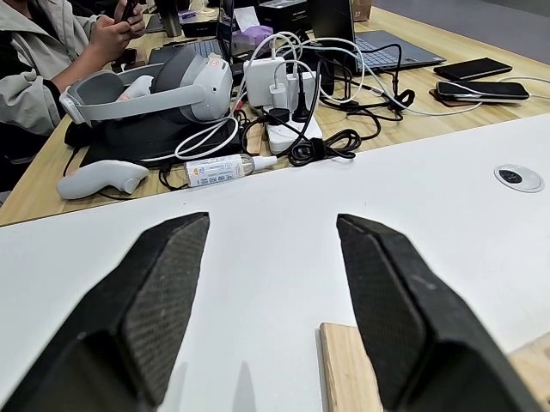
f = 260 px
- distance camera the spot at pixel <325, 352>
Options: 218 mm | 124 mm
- 218 mm
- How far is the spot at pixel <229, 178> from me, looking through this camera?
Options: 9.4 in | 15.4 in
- 15.4 in
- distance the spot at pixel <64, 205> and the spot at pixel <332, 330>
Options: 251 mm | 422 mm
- 422 mm
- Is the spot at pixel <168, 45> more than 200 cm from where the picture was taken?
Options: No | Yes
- No
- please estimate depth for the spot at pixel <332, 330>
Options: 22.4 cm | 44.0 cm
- 22.4 cm
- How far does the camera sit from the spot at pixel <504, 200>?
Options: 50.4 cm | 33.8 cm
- 33.8 cm
